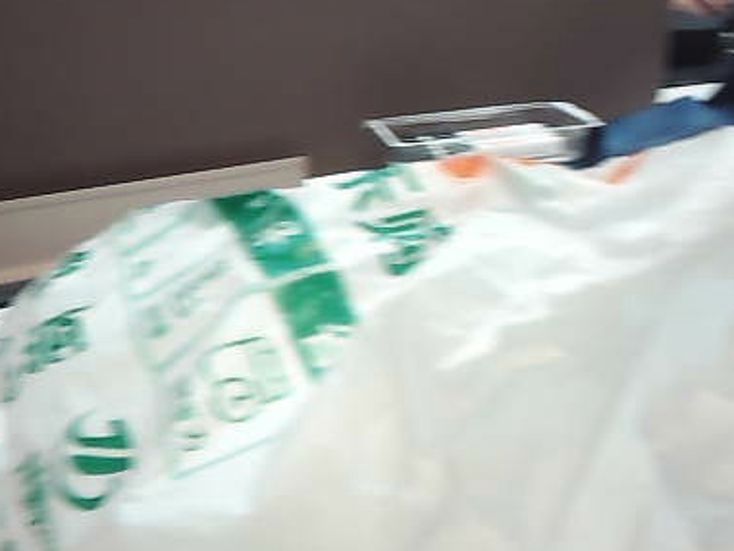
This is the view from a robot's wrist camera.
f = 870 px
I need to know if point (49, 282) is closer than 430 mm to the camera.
Yes.
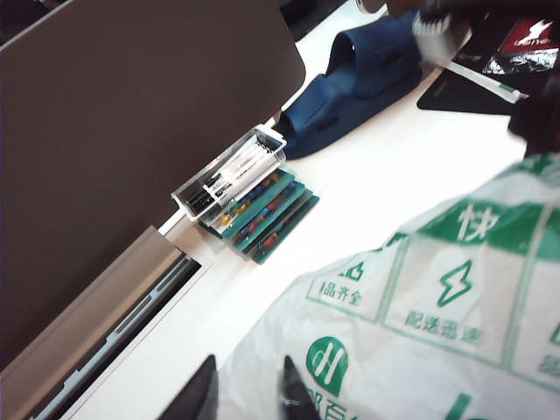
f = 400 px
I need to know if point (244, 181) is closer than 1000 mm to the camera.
Yes.
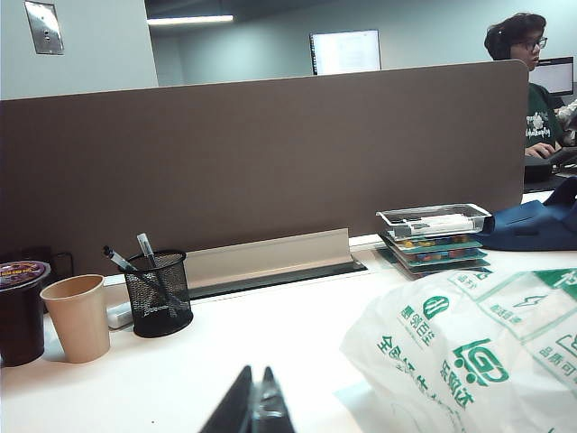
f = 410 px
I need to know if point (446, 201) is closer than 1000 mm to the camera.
Yes.
